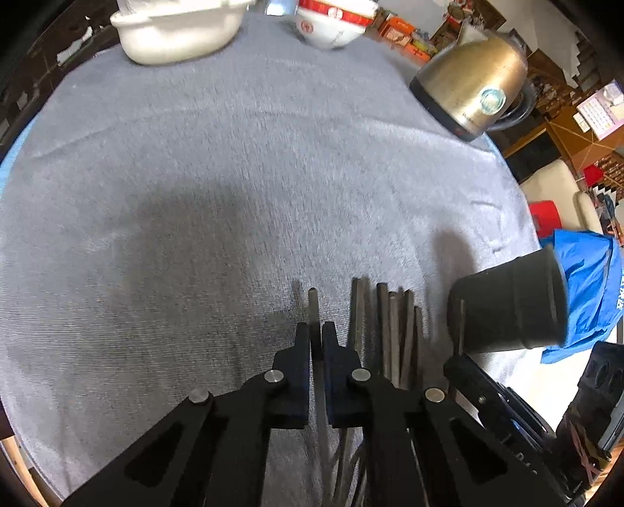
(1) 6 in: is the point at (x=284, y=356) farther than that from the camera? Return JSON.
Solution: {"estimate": false}
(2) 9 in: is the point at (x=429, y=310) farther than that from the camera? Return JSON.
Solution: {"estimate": false}
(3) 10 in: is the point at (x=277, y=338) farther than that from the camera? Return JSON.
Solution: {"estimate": false}
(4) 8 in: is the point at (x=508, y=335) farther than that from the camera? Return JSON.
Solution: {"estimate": false}
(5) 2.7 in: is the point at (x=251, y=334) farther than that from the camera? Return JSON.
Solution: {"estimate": true}
